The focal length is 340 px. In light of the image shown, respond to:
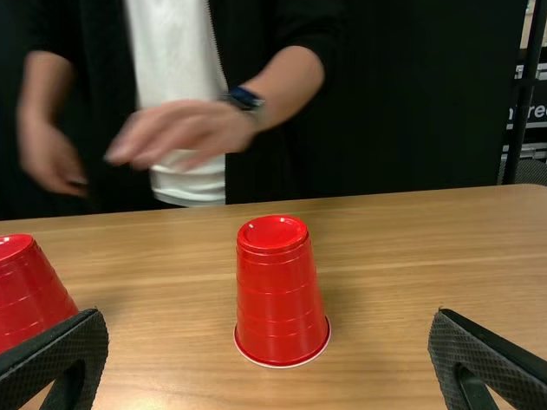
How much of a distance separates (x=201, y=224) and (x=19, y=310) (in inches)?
12.04

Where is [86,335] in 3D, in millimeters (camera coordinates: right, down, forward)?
(-48, 33, 84)

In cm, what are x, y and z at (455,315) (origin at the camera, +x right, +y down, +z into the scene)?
(4.6, 2.8, 8.6)

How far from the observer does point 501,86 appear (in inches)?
31.34

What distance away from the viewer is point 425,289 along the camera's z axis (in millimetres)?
378

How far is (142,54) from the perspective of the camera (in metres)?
0.57

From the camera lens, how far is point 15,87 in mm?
710

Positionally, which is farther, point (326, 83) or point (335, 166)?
point (335, 166)

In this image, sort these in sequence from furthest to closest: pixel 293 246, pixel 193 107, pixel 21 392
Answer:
pixel 193 107
pixel 293 246
pixel 21 392

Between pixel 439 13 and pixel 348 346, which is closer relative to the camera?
pixel 348 346

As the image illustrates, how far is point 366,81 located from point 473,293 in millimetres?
563

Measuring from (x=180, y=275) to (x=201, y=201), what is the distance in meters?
0.27

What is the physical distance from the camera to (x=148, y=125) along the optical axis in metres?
0.32

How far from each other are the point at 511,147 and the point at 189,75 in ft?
3.56

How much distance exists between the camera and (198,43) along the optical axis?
554 mm

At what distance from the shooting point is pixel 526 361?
0.06 meters

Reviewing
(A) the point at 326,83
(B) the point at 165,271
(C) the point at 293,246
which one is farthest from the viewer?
(A) the point at 326,83

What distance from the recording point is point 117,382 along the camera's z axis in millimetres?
297

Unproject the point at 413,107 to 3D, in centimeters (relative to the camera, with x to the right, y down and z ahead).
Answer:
(33.5, -23.2, 80.6)

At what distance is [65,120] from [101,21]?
22.7 cm

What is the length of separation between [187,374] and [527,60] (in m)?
1.19

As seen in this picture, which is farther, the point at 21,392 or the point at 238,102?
the point at 238,102

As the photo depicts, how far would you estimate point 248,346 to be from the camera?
1.045ft
